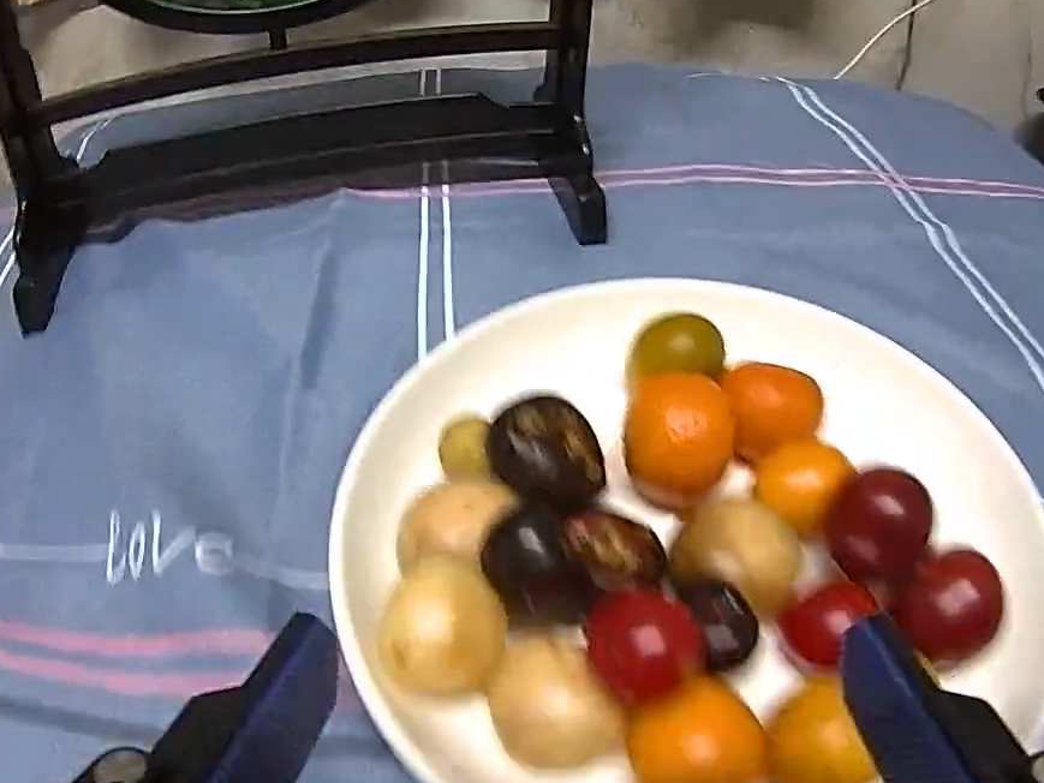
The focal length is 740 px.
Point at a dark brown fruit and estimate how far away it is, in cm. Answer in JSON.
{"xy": [543, 447], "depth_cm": 24.1}
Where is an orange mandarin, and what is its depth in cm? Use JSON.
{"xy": [680, 434], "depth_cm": 24.7}
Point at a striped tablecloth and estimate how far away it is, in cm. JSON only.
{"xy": [46, 441], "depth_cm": 27.5}
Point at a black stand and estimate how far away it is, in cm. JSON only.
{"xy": [309, 138], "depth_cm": 39.6}
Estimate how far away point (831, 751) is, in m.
0.18
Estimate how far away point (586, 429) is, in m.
0.25
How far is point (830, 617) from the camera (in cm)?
21.1
